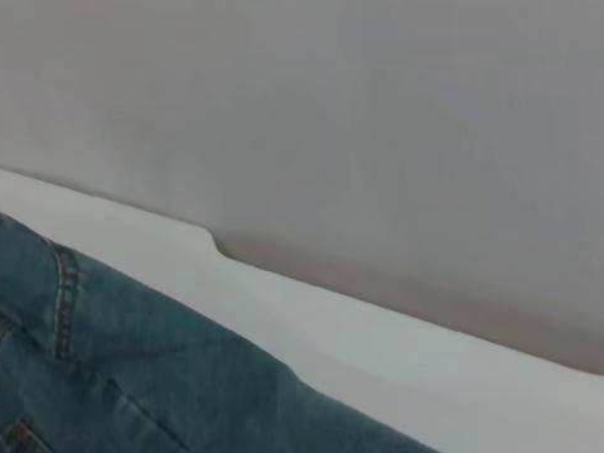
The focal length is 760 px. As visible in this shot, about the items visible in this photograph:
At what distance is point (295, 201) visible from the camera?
538mm

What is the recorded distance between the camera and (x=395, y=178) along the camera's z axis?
45.8 cm

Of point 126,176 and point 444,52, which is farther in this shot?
point 126,176

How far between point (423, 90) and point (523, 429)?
18.7cm

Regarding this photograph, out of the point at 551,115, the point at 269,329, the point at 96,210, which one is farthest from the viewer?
the point at 96,210

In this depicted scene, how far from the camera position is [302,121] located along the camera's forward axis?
0.479 meters

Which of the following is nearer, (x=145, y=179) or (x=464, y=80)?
(x=464, y=80)

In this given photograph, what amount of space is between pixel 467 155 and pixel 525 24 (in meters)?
0.089

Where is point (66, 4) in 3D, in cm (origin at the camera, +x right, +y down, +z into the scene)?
(-16.9, -16.0, 56.0)

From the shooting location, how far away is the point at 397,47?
39.4cm

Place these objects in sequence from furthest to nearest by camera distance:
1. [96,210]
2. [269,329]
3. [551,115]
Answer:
[96,210], [269,329], [551,115]

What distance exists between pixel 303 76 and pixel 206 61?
0.269 ft

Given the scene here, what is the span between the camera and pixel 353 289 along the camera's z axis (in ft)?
1.841

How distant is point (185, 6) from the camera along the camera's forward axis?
47.9 cm

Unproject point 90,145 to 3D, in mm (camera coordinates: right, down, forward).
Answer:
(-183, -70, 677)

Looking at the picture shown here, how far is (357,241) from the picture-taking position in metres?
0.522

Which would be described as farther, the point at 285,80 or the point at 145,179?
the point at 145,179

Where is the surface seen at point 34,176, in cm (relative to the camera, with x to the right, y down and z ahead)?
(-27.3, -5.2, 80.4)

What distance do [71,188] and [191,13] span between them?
343mm

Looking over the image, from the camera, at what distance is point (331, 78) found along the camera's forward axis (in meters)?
0.439

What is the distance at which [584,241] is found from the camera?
39.6cm

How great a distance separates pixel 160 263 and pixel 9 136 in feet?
0.824

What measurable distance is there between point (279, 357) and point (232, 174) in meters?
0.146
